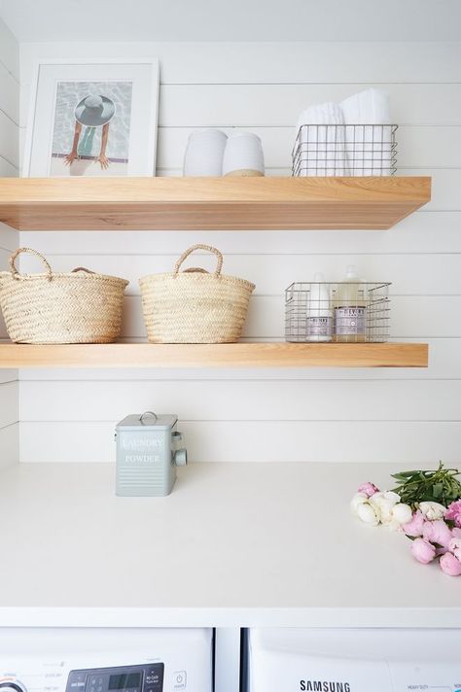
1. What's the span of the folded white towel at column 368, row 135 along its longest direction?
~0.25 metres.
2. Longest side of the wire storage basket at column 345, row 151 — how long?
~0.31 metres.
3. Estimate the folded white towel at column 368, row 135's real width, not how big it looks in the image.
~0.13 metres.
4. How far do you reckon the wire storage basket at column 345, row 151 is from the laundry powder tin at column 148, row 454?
~1.06 metres.
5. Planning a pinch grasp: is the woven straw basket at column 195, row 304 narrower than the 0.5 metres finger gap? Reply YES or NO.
YES.
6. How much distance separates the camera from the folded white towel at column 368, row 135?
~1.49 metres.
